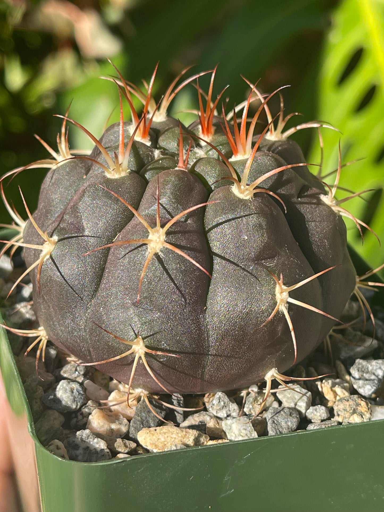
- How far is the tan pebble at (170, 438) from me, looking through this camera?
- 16 centimetres
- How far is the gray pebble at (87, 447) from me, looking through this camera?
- 16 centimetres
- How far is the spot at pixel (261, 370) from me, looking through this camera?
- 16 centimetres
